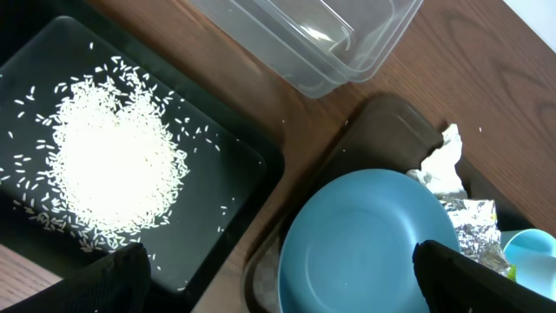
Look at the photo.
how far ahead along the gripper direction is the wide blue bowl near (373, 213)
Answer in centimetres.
19.2 centimetres or so.
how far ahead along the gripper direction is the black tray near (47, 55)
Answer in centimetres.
20.0 centimetres or so.
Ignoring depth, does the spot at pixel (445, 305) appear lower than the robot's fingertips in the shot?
Yes.
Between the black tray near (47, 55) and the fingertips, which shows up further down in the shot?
In the shot, the fingertips appear further down.
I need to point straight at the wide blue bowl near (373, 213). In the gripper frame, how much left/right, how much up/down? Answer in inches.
The gripper should go 4.2 inches right and 5.0 inches down.
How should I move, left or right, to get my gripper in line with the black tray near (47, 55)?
Looks like left.
